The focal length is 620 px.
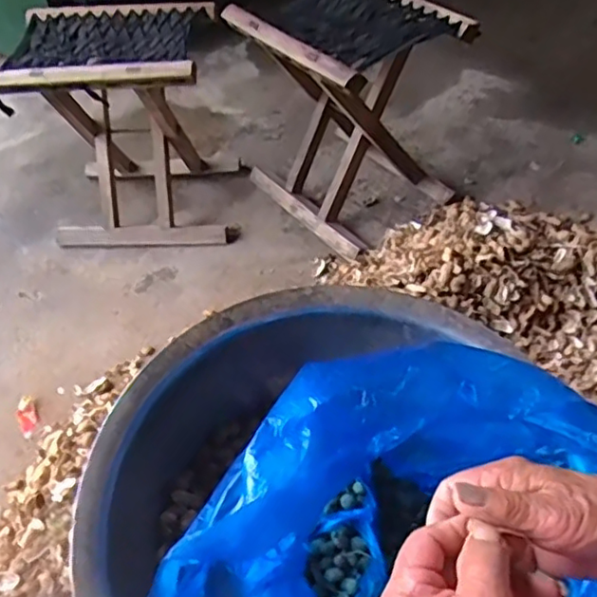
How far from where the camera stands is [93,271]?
1.072m

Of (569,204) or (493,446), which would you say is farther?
(569,204)

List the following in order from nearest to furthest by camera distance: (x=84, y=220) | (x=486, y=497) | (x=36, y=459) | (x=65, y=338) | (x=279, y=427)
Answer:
(x=486, y=497) → (x=279, y=427) → (x=36, y=459) → (x=65, y=338) → (x=84, y=220)

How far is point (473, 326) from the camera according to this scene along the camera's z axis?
0.641 meters

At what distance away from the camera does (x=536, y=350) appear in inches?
34.25

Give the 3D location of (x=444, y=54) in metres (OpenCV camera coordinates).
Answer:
(0.294, -0.491, 1.281)

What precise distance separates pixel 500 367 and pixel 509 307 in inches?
14.36

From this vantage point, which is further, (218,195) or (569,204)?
(218,195)

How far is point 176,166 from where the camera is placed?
1.211 meters

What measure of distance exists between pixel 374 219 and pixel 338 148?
0.234 meters

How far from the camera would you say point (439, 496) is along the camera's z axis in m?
0.385

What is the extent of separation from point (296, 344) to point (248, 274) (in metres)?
0.406

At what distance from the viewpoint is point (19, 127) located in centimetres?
135.8

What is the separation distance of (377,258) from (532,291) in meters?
0.235

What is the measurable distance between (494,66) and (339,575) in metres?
1.098

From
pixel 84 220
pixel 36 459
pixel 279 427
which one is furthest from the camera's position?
pixel 84 220

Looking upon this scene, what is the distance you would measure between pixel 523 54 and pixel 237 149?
0.642 m

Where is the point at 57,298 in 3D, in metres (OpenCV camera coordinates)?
(-0.409, 0.000, 1.043)

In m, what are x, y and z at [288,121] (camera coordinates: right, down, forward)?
(-0.023, -0.371, 1.322)

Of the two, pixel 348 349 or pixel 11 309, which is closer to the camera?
pixel 348 349

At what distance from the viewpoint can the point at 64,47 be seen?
95.3 centimetres

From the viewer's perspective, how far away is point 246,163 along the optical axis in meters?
1.259

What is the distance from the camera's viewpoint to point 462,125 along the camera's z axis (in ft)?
3.995
